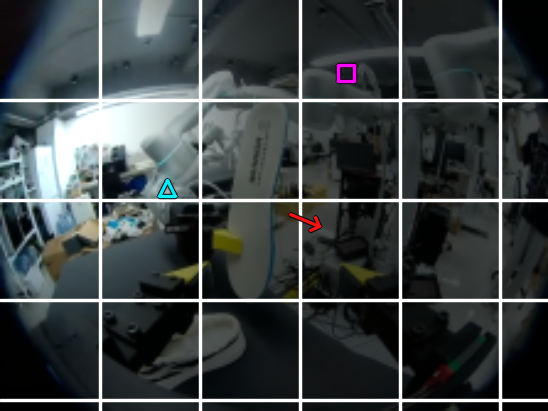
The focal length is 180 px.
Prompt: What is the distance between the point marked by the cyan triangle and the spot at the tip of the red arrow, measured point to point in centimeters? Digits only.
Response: 199.1

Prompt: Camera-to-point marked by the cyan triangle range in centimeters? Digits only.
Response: 33.4

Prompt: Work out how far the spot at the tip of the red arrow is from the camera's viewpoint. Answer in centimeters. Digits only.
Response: 214.2

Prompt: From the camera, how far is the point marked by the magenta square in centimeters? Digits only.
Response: 384.7

